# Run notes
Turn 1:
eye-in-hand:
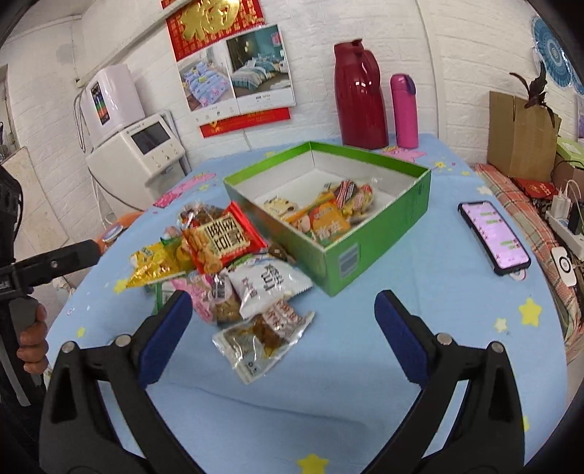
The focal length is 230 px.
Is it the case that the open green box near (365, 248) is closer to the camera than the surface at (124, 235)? yep
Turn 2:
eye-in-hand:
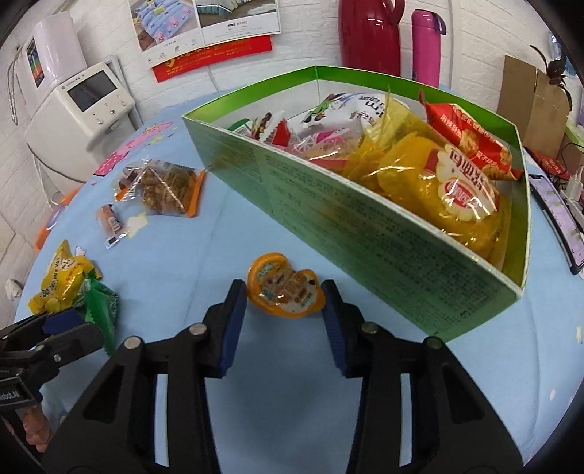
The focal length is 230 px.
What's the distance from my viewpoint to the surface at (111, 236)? 201 mm
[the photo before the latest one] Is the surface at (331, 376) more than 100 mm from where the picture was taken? yep
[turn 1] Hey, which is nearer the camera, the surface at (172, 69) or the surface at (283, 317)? the surface at (283, 317)
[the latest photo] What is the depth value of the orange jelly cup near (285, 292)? 114 mm
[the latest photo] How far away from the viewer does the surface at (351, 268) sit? 131 mm
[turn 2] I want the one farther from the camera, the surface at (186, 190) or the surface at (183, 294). the surface at (186, 190)
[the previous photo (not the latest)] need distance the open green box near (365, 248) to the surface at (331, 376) 135 mm
